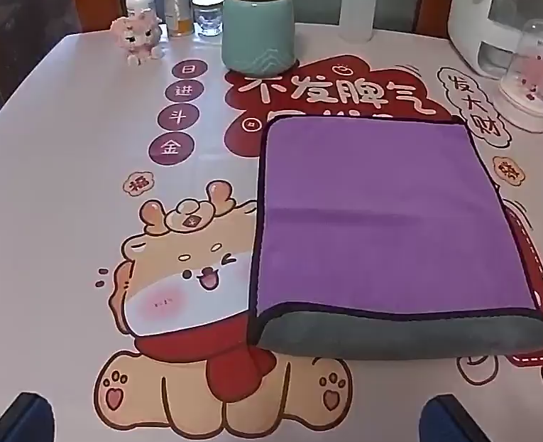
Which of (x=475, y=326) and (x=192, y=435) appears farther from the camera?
(x=475, y=326)

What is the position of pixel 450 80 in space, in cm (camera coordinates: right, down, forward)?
(30.7, -24.4, 67.8)

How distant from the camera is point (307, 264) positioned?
1.329 feet

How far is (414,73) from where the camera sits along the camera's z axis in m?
0.681

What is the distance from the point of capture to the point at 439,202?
0.471 meters

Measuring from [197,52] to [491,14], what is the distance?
50.1cm

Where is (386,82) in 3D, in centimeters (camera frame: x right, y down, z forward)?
(18.3, -22.2, 65.3)

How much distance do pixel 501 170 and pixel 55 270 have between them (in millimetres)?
551

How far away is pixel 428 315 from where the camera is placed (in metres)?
0.364

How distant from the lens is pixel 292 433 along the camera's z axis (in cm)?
30.4

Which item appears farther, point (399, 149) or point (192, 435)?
point (399, 149)

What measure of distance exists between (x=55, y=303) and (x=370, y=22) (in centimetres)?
68.4

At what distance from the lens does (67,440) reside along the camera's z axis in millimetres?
286

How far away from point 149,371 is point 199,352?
4.5 cm

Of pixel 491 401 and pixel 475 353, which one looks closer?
pixel 491 401

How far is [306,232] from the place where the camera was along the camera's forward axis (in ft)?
1.413

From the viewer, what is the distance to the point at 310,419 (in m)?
0.312

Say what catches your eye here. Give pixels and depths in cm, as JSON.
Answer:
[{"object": "purple towel", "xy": [382, 219], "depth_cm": 44.8}]
